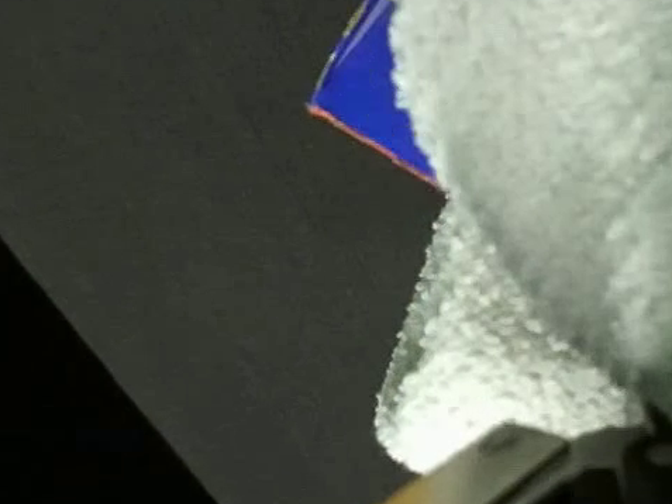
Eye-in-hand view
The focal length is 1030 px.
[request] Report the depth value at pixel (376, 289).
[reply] 1.89 metres
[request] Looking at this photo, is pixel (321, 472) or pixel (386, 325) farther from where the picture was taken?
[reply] pixel (321, 472)
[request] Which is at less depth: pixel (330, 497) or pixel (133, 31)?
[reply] pixel (133, 31)
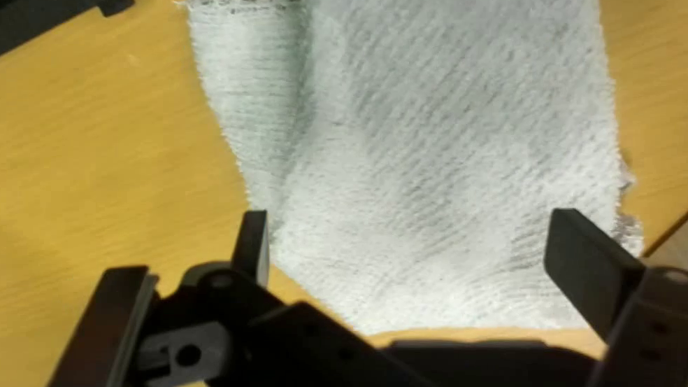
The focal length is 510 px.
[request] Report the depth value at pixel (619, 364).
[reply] 0.08 metres
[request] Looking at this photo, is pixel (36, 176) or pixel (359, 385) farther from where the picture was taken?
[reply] pixel (36, 176)
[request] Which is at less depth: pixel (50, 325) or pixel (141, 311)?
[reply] pixel (141, 311)
